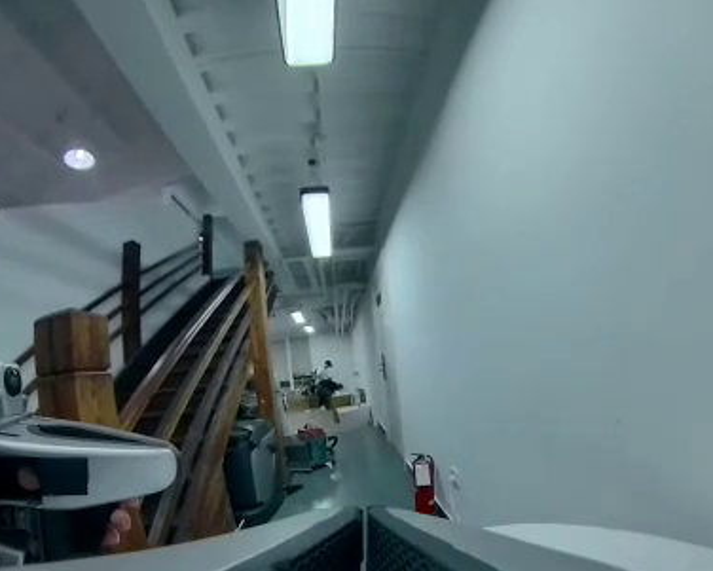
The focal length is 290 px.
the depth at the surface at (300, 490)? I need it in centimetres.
216
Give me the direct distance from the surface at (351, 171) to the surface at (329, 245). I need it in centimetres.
81
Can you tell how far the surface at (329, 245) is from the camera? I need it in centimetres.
303
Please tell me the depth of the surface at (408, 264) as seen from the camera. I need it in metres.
2.13
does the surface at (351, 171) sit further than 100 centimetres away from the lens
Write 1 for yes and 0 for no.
1
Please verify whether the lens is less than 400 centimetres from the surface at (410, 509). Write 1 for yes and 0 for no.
1
